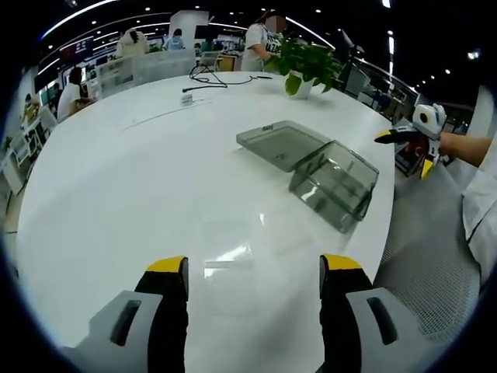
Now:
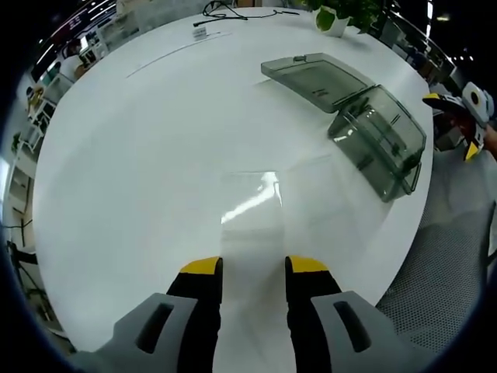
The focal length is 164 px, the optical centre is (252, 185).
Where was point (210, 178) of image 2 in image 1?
[197, 224]
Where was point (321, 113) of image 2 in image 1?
[282, 172]
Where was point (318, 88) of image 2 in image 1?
[280, 152]
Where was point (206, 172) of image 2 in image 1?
[194, 220]
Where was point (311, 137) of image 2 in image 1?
[274, 193]
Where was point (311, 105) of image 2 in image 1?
[275, 167]
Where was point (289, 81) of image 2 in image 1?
[257, 149]
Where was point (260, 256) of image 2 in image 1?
[239, 282]
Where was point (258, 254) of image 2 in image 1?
[238, 280]
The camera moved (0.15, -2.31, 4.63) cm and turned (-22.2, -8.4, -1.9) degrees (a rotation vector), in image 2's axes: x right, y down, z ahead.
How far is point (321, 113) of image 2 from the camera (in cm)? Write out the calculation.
Same point in image 1: (282, 172)
Lens distortion: too large to triangulate
Estimated depth ≈ 18.8 cm
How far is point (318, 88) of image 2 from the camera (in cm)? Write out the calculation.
Same point in image 1: (280, 152)
Lens distortion: too large to triangulate
Estimated depth ≈ 16.8 cm
